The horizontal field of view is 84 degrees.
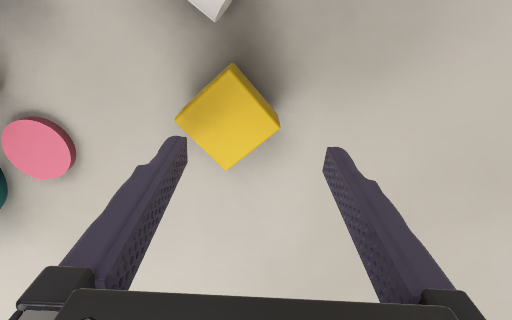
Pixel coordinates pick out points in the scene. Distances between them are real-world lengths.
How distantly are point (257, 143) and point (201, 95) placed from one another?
47 millimetres

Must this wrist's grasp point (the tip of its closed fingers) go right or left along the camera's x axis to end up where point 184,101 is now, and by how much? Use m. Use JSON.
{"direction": "left", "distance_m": 0.055}

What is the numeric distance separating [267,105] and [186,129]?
5.7 cm

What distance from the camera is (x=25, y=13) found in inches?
7.46

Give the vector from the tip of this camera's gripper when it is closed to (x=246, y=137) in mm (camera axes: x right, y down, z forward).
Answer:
(-7, -12, 19)

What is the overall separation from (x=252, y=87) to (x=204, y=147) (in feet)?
0.169

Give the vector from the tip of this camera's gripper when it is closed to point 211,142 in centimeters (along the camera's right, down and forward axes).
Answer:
(-3.0, -0.8, 2.0)

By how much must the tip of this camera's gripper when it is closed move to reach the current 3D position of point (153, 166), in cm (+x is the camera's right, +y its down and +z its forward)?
(-4.6, 0.6, -4.2)

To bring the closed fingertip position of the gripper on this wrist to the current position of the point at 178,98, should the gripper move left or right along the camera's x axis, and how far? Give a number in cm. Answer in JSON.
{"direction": "left", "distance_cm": 5.9}

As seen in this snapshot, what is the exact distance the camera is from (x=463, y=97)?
21.6cm

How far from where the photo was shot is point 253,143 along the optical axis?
7.44 inches

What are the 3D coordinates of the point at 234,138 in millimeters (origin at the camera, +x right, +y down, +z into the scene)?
(-14, -14, 187)

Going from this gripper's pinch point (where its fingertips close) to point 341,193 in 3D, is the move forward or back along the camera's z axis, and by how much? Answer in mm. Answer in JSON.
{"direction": "back", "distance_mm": 32}

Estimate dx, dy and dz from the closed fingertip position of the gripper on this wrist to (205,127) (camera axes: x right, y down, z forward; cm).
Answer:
(-3.3, -1.8, 1.6)

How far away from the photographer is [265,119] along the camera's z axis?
182 millimetres

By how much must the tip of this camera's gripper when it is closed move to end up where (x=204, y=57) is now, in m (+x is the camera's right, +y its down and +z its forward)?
(-0.037, -0.070, 0.034)

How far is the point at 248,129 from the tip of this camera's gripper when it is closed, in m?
0.024

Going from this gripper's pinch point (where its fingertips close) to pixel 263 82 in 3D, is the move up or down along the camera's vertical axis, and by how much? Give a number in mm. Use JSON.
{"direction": "up", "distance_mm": 54}

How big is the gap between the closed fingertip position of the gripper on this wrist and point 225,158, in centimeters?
3.3

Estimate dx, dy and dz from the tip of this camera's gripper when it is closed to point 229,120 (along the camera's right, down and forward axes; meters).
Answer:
(-0.017, -0.022, 0.014)
